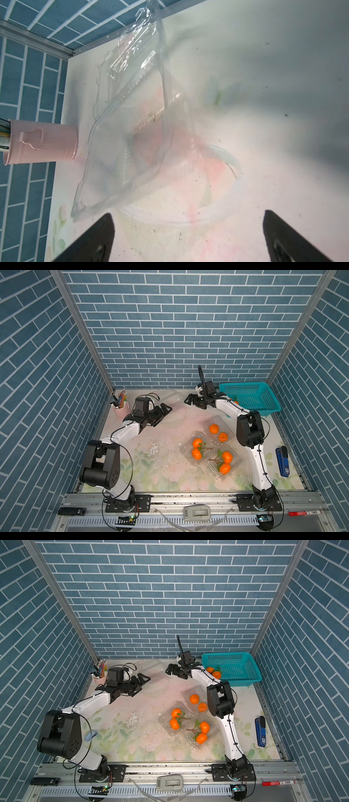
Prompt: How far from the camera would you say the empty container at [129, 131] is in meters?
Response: 0.273

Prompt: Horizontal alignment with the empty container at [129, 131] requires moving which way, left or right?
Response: left

